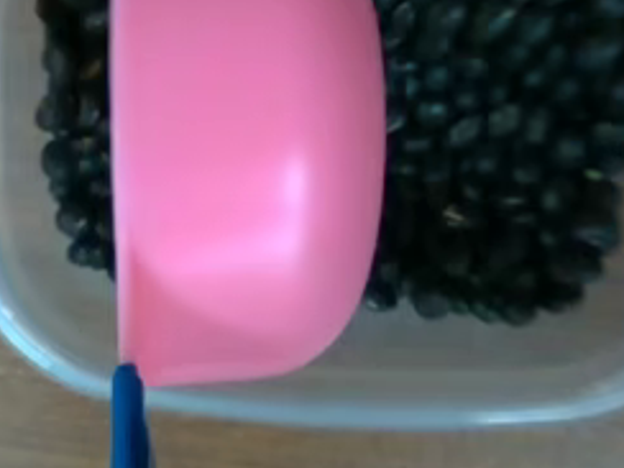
> Measured from the camera, is the pink scoop near (244, 136) farther than the spot at pixel (581, 239)? Yes or no?
No.
> Of the spot at pixel (223, 98) and the spot at pixel (548, 372), which has the smaller depth?
The spot at pixel (223, 98).
> If I'm looking through this camera, how far away is the spot at pixel (397, 131)?
21.8 cm.
> So how far away from us is the spot at pixel (200, 19) in this picture?
11.8 cm.
> Guess how far the spot at pixel (415, 129) is from the lens.
21.8 cm.
> Let me know the depth of the spot at pixel (88, 303).
19.1 cm.
> dist the pink scoop near (244, 136) to the spot at pixel (415, 129)?
10.9 cm.
> What's the spatial distance between the spot at pixel (397, 131) and the spot at pixel (223, 98)?
10.8 cm.
